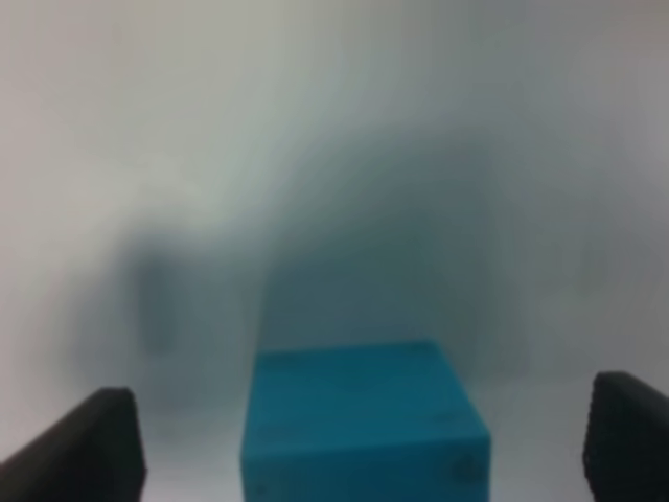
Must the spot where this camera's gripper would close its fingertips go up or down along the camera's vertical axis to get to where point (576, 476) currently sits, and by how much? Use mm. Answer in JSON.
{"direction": "down", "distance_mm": 21}

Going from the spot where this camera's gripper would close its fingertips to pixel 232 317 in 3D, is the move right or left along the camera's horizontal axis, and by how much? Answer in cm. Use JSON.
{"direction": "left", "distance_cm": 2.4}

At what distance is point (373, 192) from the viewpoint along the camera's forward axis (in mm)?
129

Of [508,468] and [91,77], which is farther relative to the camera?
[508,468]

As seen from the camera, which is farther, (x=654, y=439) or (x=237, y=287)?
(x=237, y=287)

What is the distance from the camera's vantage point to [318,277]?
0.132 metres

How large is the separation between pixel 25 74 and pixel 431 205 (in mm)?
81

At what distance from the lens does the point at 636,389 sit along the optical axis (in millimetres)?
107

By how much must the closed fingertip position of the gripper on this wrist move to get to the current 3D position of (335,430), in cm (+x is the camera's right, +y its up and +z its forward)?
(-0.3, 0.1, -1.6)

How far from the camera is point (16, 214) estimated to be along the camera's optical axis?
0.405 ft

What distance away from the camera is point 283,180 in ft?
0.414

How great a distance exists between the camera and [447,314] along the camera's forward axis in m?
0.136

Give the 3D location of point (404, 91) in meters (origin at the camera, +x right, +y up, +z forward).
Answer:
(0.013, 0.031, 0.125)

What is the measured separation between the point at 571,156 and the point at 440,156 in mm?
27

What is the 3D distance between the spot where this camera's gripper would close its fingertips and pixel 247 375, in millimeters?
26

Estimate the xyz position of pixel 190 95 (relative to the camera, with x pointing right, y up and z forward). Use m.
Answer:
(-0.028, 0.030, 0.121)

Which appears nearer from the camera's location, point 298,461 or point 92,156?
point 298,461

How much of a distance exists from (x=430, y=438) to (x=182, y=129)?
72mm

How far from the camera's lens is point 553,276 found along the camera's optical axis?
0.135m

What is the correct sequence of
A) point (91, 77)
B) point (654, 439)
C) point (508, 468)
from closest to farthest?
point (654, 439) < point (91, 77) < point (508, 468)

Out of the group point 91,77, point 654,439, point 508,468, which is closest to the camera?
point 654,439

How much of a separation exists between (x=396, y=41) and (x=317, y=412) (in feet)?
0.232

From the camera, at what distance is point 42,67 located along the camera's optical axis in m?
0.118

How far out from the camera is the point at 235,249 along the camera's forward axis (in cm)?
12.8

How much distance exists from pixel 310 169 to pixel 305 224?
0.036 ft

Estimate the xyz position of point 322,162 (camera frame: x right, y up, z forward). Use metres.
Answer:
(-0.003, 0.018, 0.126)

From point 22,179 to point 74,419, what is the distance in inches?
1.91
